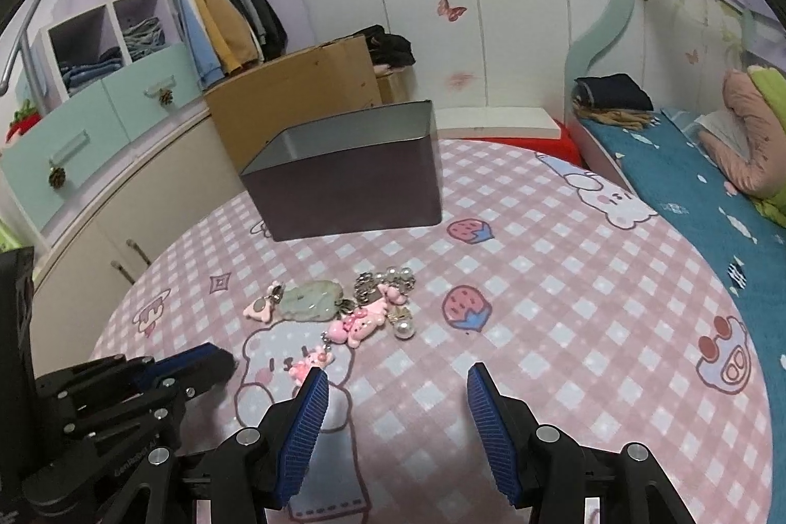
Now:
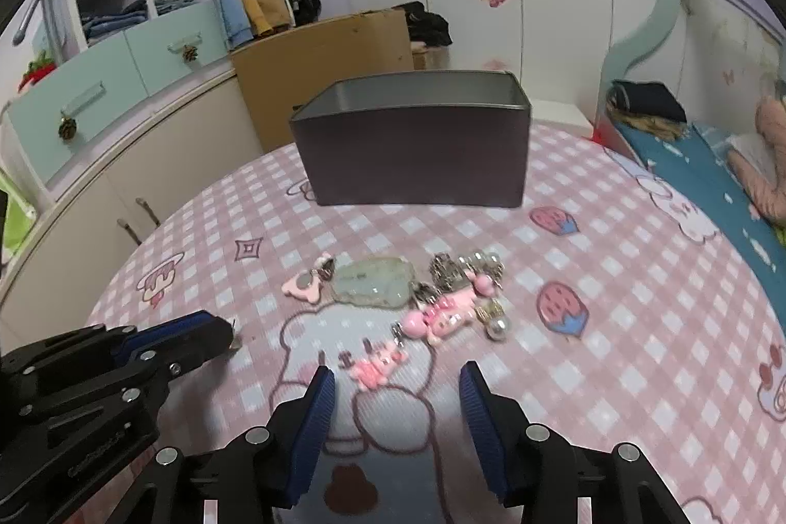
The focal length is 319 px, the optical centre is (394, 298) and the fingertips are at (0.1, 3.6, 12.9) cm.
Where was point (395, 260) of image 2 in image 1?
[327, 282]
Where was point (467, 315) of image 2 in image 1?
[377, 321]
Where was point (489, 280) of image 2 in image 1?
[396, 290]
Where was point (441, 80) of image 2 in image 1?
[371, 118]
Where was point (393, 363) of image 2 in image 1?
[320, 363]
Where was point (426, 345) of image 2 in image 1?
[348, 347]
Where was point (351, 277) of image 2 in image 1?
[292, 299]
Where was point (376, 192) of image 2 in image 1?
[318, 226]
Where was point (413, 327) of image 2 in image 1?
[335, 334]
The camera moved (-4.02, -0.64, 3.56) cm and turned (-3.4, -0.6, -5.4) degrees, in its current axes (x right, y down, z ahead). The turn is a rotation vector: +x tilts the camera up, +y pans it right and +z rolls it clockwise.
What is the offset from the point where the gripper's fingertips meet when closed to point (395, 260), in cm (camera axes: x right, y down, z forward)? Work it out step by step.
Same point in image 1: (327, 282)
Lens distortion: small
With the camera's turn undone = (327, 282) rotated by (3.4, 0.6, 5.4) degrees = (333, 257)
Shift in x = 333 − 395 = -62 px
Pixels from centre = 333 − 394 = -61 px
Depth = (focal length × move right − pixels from centre × move ahead) ÷ shift = (319 × (-4.02) − (-61) × 3.56) ÷ (-62) = (-1282.38 − (-217.16)) ÷ (-62) = -1065.22 ÷ (-62) = 17.2 cm
Right of the camera = (x − centre x) × depth ÷ focal length = (395 − 394) × 17.2 ÷ 319 = 0.1 cm
Down from the camera = (y − centre y) × depth ÷ focal length = (260 − 298) × 17.2 ÷ 319 = -2.0 cm
From the fingertips = (right, down, depth) − fingertips = (0.1, -2.0, 17.2) − (0.1, 3.6, 12.9) = (0.0, -5.6, 4.3) cm
If I closed now, would that point be between the fingertips? no
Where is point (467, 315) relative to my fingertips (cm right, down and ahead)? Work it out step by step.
Same point in image 1: (377, 321)
Lens distortion: small
With the camera's turn undone = (377, 321) rotated by (3.4, 0.6, 5.4) degrees = (379, 301)
Shift in x = 379 − 467 = -88 px
Pixels from centre = 379 − 394 = -15 px
Depth = (focal length × move right − pixels from centre × move ahead) ÷ shift = (319 × (-4.02) − (-15) × 3.56) ÷ (-88) = (-1282.38 − (-53.4)) ÷ (-88) = -1228.98 ÷ (-88) = 14.0 cm
Right of the camera = (x − centre x) × depth ÷ focal length = (467 − 394) × 14.0 ÷ 319 = 3.2 cm
Down from the camera = (y − centre y) × depth ÷ focal length = (315 − 298) × 14.0 ÷ 319 = 0.7 cm
From the fingertips = (right, down, depth) − fingertips = (3.2, 0.7, 14.0) − (0.1, 3.6, 12.9) = (3.1, -2.9, 1.1) cm
If I closed now, would that point be between the fingertips? no
